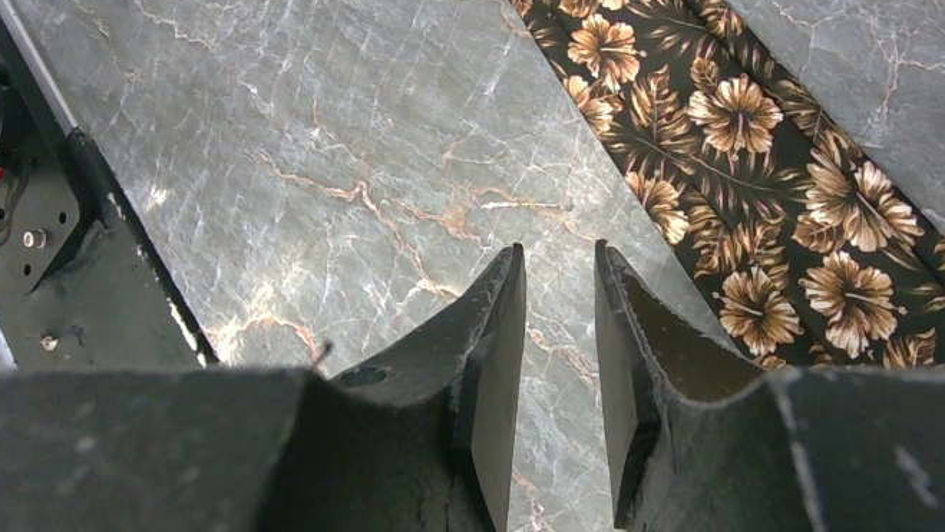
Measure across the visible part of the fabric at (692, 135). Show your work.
Real span ≈ 5.7 cm
Edge pixels: (634, 190), (773, 60)
Apparent span = √((773 − 634)² + (190 − 60)²) = 190 px
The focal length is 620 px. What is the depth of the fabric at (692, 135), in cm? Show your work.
Depth = focal length × real span ÷ apparent span = 620 × 5.7 ÷ 190 = 18.6 cm
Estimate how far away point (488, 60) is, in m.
0.23
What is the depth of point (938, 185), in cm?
16.6
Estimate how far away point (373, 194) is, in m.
0.24
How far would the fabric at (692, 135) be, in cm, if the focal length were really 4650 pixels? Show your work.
Depth = focal length × real span ÷ apparent span = 4650 × 5.7 ÷ 190 = 139.5 cm
